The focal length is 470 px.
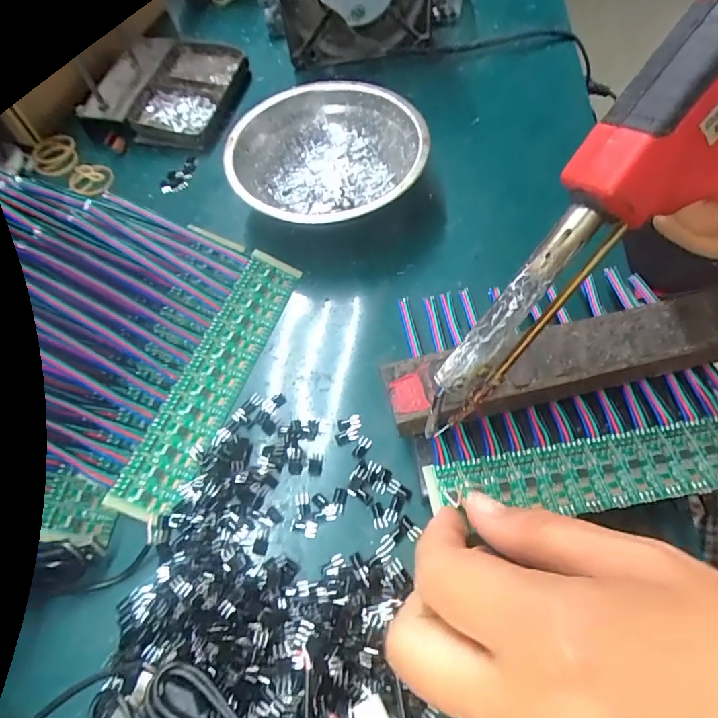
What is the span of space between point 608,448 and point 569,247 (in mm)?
103

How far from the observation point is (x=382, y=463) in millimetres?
238

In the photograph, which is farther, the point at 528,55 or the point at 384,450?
the point at 528,55

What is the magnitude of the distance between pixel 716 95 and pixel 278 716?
0.264m

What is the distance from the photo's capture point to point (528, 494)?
0.210 metres

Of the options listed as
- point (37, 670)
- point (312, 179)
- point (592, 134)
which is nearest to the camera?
point (592, 134)

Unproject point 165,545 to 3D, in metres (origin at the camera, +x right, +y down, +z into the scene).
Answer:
(-0.092, 0.089, 0.224)

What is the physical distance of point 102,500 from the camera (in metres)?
0.228

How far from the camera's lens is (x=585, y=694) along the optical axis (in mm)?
107

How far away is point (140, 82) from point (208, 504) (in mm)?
343

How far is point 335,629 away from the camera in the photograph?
198mm

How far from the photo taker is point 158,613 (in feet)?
0.670

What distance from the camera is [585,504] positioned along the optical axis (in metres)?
0.206

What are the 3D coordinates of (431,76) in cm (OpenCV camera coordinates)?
(5.9, -23.0, 38.4)

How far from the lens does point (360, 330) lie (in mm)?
276

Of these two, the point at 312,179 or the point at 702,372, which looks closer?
the point at 702,372

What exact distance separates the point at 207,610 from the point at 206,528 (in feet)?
0.120

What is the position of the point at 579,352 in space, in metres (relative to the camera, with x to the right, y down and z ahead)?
(0.105, -0.003, 0.224)

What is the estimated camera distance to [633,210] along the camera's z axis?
15.8 centimetres

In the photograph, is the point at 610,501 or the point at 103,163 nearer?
the point at 610,501

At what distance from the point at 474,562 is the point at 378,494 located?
0.305ft

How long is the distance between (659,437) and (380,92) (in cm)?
26.7

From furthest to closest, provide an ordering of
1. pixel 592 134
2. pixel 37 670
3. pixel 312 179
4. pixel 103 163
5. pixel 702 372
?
pixel 103 163
pixel 312 179
pixel 702 372
pixel 37 670
pixel 592 134
